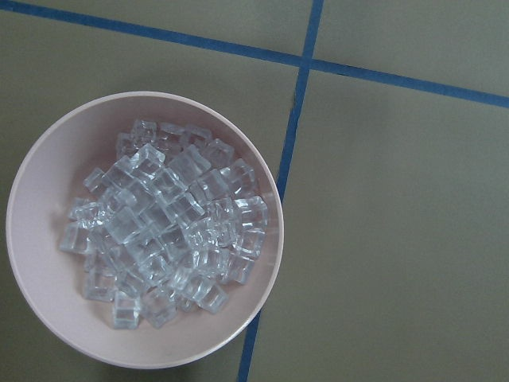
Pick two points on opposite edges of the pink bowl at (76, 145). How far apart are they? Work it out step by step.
Real size ≈ 20.0 cm
Opposite edges: (6, 229), (282, 229)
Apparent size = 282 - 6 = 276 px
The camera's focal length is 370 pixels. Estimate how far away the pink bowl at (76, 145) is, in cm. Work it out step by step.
Distance = focal length * real size / apparent size = 370 * 20.0 / 276 = 26.8 cm
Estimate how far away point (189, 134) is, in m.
0.311
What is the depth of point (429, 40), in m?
0.352
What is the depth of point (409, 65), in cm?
35.3
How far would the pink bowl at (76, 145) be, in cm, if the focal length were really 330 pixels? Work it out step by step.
Distance = focal length * real size / apparent size = 330 * 20.0 / 276 = 23.9 cm
